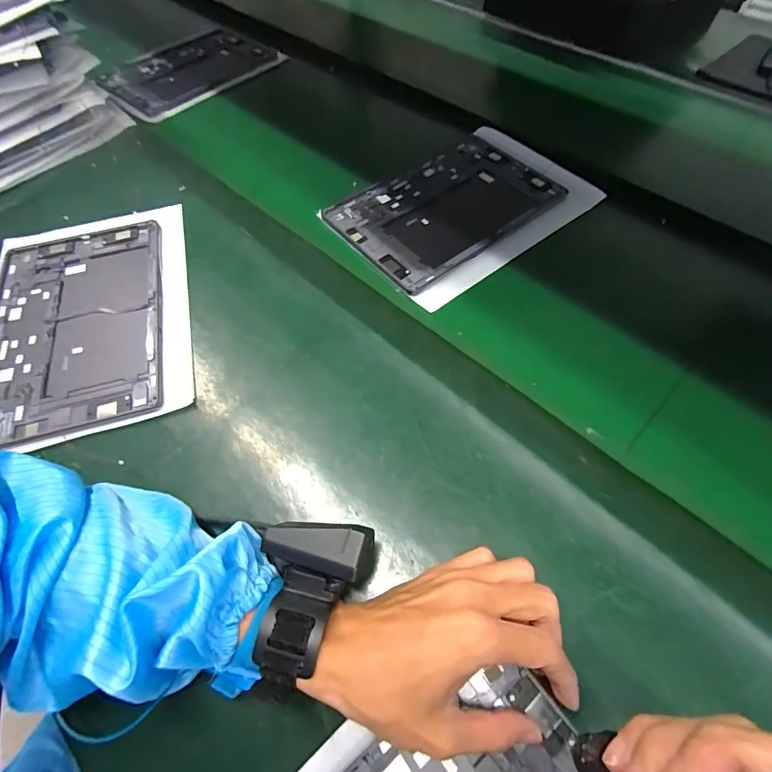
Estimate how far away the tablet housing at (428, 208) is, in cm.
48.8
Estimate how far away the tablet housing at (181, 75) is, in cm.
68.7
